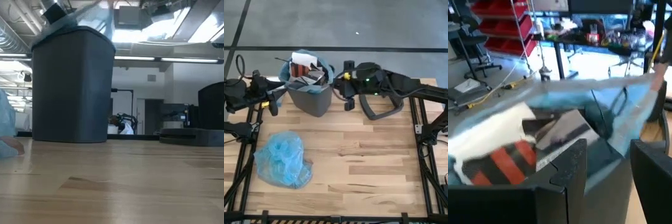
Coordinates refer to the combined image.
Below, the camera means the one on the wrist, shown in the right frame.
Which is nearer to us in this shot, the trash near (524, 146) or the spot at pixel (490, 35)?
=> The trash near (524, 146) is in front.
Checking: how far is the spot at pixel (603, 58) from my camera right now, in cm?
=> About 377.2 cm.
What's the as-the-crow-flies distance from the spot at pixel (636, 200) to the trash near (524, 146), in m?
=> Straight line: 0.333 m.
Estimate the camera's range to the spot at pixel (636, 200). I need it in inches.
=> That's 18.4 in.
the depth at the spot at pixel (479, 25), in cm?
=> Depth: 414.5 cm.
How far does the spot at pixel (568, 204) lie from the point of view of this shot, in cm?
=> Roughly 6.3 cm from the viewpoint.
